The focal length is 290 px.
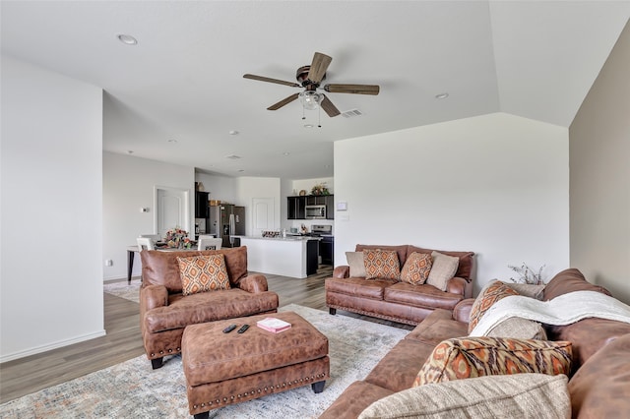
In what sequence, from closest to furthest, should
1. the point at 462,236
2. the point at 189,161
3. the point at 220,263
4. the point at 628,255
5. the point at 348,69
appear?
1. the point at 628,255
2. the point at 348,69
3. the point at 220,263
4. the point at 462,236
5. the point at 189,161

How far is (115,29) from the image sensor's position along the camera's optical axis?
2154 mm

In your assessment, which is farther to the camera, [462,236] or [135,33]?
[462,236]

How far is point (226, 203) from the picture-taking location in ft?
30.0

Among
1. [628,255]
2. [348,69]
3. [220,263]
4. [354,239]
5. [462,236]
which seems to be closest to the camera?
[628,255]

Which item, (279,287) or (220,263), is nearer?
(220,263)

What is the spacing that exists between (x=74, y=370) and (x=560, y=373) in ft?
10.7

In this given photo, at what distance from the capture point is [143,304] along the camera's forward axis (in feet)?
8.89

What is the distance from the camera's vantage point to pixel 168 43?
234 centimetres

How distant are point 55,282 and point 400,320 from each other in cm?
359

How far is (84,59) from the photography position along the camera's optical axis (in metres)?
2.59

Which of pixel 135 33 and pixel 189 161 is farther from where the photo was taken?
pixel 189 161

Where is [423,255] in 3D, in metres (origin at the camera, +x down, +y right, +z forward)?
(0.59, 1.40, 3.72)

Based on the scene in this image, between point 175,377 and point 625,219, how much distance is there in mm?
3290

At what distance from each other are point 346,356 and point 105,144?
5.47m

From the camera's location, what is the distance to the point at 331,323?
3.51m

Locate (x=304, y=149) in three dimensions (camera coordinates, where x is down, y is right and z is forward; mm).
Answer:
(-1218, -208, 5828)

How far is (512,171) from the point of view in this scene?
3.77m

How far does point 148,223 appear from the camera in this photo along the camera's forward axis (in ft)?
21.8

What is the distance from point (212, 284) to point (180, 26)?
238 centimetres

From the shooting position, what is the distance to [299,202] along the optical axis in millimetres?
9656

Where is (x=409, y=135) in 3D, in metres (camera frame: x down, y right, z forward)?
(-1.16, 1.47, 4.53)

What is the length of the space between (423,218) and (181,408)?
12.2 ft
